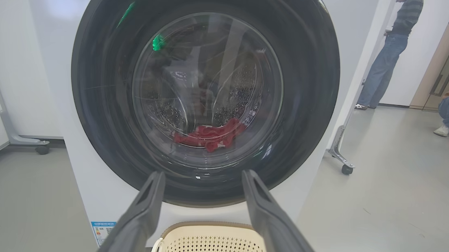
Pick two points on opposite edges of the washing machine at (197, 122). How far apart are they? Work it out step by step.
True span ≈ 48.5 cm
Endpoints: (60, 122), (328, 122)
Apparent span = 328 − 60 = 268 px
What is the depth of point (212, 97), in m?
0.435
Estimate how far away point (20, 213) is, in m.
0.648
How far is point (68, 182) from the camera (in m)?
0.808
